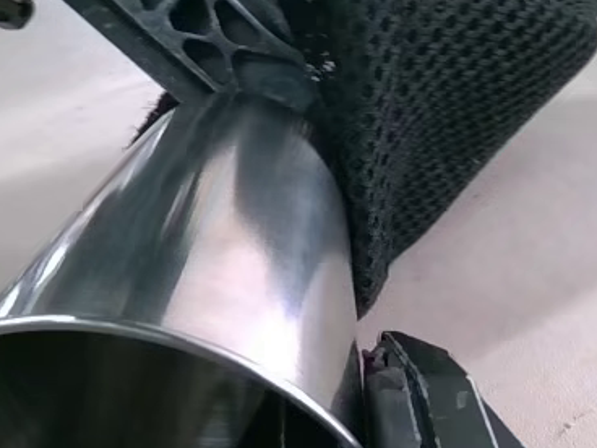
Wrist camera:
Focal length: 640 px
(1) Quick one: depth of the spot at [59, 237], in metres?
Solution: 0.08 m.
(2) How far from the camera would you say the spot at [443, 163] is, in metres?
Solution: 0.17 m.
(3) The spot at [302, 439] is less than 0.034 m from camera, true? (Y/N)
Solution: N.
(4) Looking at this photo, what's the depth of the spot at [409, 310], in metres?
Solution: 0.15 m.
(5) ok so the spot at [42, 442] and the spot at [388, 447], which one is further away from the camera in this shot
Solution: The spot at [42, 442].
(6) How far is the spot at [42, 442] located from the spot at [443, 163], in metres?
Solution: 0.12 m.
